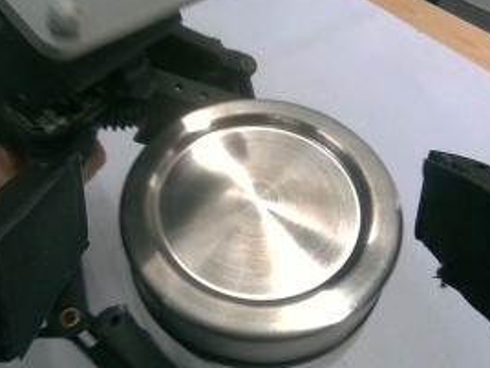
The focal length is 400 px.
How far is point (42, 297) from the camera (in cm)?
7.3
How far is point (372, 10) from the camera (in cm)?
48.1
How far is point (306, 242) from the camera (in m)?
0.10
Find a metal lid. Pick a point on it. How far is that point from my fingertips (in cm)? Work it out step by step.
Where the fingertips would meet: at (246, 171), depth ≈ 11.2 cm
Metal lid: at (262, 213), depth ≈ 10.8 cm
Forward = object depth − fingertip depth = 10.8 − 11.2 = -0.4 cm
Right of the fingertips ≈ 0.4 cm
Down from the fingertips ≈ 1.1 cm
Straight-line distance = √(forward² + right² + down²) = √((-0.4)² + 0.4² + 1.1²) = 1.2 cm
